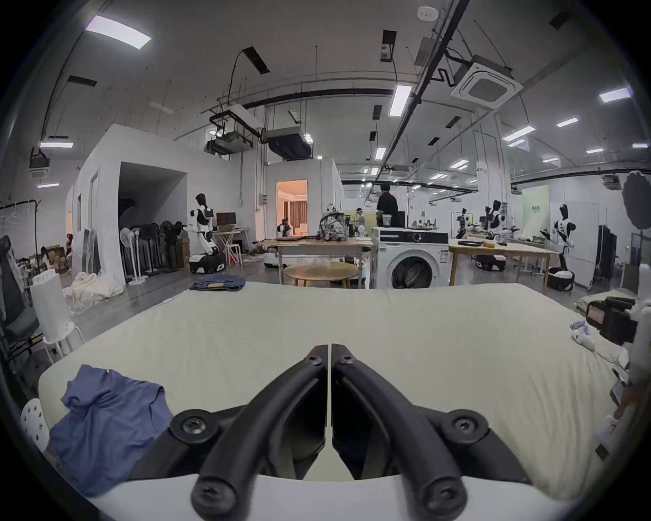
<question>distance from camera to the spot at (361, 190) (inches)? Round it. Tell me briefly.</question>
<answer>The distance between the lens and the spot at (361, 190) is 324 inches.</answer>
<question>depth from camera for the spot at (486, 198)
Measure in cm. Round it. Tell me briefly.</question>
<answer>The spot at (486, 198) appears at a camera distance of 477 centimeters.</answer>
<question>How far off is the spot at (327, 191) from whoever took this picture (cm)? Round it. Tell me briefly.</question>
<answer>From the lens, the spot at (327, 191) is about 617 centimeters away.</answer>
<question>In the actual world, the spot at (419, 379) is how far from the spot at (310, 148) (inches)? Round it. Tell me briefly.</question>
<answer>The spot at (310, 148) lies at a distance from the spot at (419, 379) of about 266 inches.</answer>
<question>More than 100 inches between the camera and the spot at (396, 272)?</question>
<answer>nope</answer>
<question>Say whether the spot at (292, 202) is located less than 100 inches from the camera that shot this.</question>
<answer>nope</answer>
